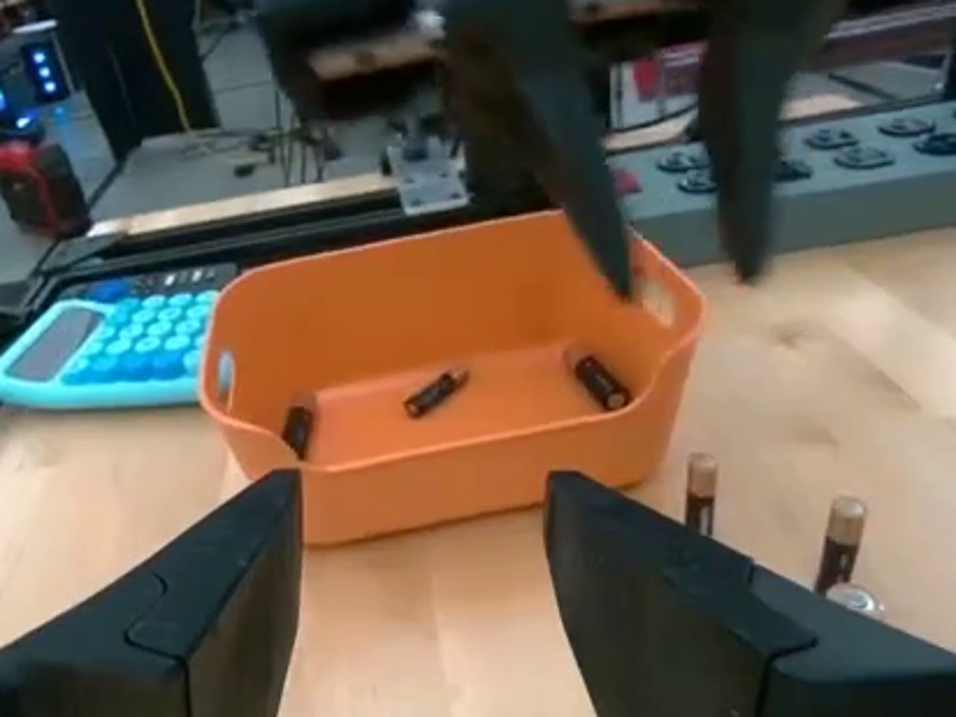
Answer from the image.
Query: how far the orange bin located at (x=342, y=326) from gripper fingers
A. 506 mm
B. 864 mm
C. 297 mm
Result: C. 297 mm
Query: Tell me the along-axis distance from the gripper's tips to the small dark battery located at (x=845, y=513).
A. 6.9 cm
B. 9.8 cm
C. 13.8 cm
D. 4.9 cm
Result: C. 13.8 cm
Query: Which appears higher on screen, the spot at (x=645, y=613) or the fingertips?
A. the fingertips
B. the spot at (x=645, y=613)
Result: A. the fingertips
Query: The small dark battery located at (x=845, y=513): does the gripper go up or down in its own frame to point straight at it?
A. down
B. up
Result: A. down
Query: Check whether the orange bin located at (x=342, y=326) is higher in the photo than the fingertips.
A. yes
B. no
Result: A. yes
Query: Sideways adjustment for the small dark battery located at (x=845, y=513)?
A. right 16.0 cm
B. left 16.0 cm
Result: A. right 16.0 cm
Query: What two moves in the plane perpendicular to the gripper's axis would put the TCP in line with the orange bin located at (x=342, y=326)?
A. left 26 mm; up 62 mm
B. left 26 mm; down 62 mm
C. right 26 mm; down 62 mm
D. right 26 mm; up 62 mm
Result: B. left 26 mm; down 62 mm
